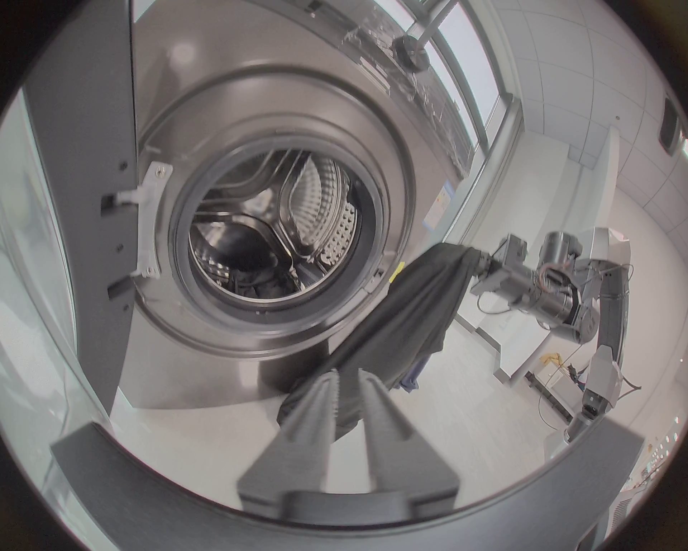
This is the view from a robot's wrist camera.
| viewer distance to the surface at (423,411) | 0.669 metres |
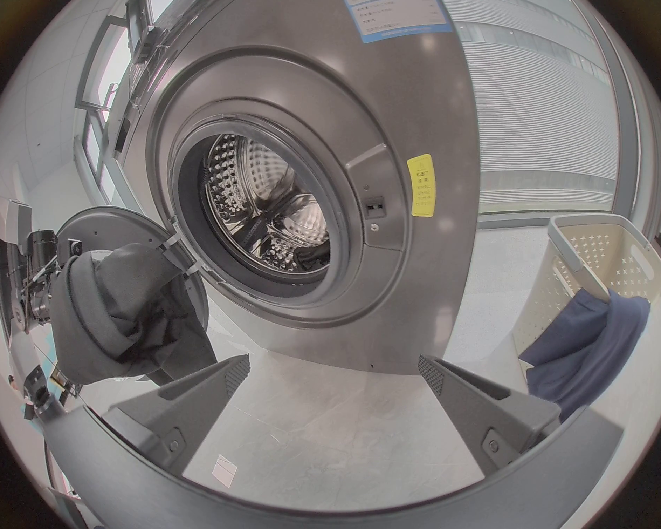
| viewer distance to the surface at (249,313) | 0.425 metres |
